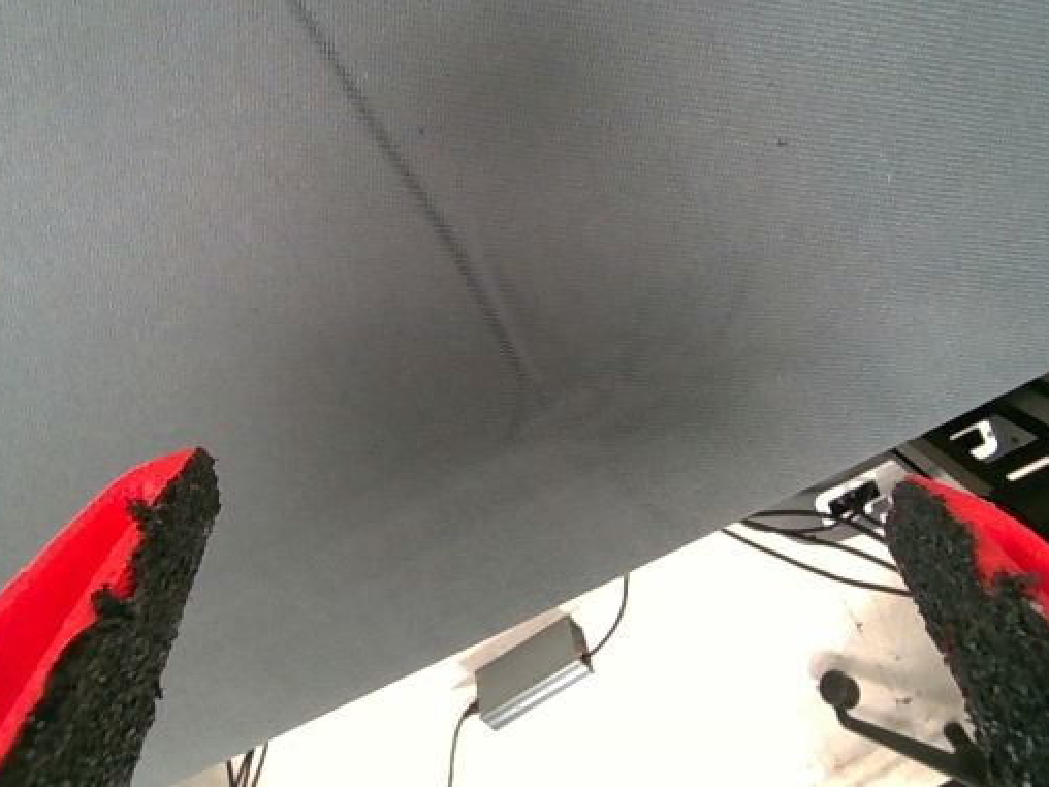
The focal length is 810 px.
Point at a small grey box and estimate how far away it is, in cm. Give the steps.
Location: (546, 664)
Opposite edges: (479, 704), (583, 640)
Apparent size = sqrt((583 - 479)^2 + (704 - 640)^2) = 122 px
Physical size ≈ 21.5 cm
Distance = focal length * physical size / apparent size = 810 * 21.5 / 122 = 142.7 cm
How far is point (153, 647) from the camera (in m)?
0.079
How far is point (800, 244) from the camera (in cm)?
17.6
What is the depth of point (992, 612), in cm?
7.7
